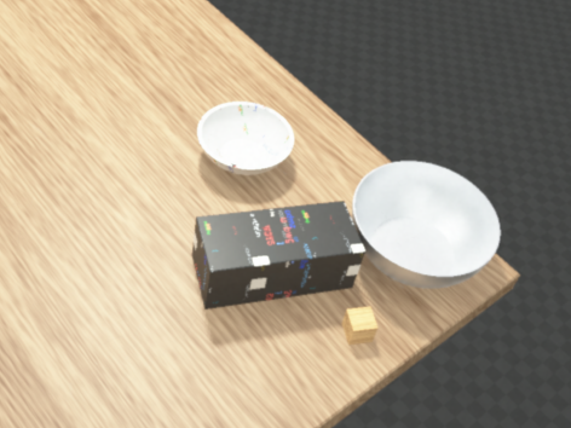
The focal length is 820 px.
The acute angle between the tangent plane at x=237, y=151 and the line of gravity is 90 deg.
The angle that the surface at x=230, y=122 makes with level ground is 52 deg.
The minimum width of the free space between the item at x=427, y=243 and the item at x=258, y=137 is 93 mm.
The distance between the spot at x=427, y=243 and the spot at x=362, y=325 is 159 mm.
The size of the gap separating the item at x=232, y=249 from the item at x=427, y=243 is 4 mm.
